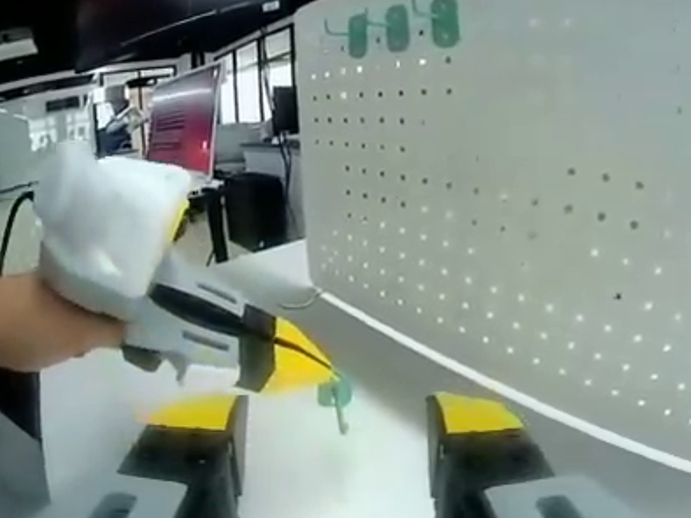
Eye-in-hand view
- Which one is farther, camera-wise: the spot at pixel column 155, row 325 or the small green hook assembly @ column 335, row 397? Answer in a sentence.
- When the spot at pixel column 155, row 325 and the small green hook assembly @ column 335, row 397 are compared by camera distance, the farther is the small green hook assembly @ column 335, row 397.
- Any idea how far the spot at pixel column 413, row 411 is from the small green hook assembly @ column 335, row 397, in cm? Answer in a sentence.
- Taking depth into account, the spot at pixel column 413, row 411 and the small green hook assembly @ column 335, row 397 are 9.5 centimeters apart.
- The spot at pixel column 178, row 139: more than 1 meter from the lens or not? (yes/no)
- No
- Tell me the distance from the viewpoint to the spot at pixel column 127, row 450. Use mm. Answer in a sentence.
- The range from the camera to the spot at pixel column 127, row 450 is 243 millimeters.
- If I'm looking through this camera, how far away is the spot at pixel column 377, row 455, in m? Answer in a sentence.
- The spot at pixel column 377, row 455 has a depth from the camera of 0.258 meters.
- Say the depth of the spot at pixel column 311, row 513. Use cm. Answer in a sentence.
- The estimated depth of the spot at pixel column 311, row 513 from the camera is 21.0 centimeters.
